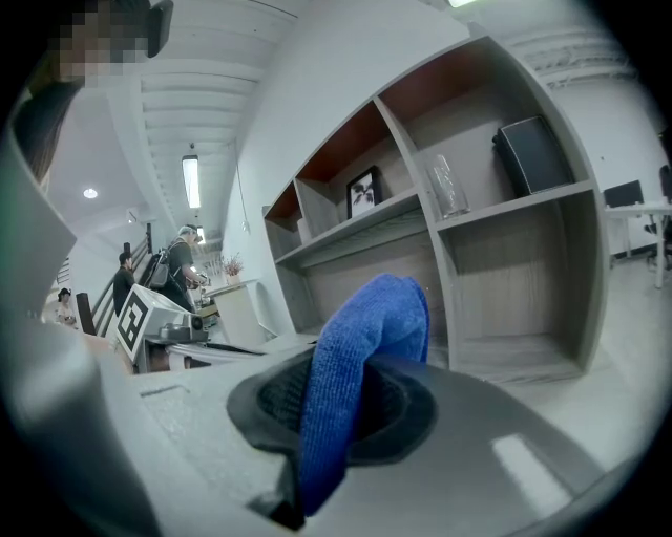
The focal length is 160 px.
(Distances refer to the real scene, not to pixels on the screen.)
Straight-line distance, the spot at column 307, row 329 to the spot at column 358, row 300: 68 centimeters.
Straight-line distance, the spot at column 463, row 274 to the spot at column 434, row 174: 23 centimeters.
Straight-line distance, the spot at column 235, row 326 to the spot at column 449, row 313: 143 centimeters.
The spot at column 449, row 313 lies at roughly 22 centimeters from the camera.
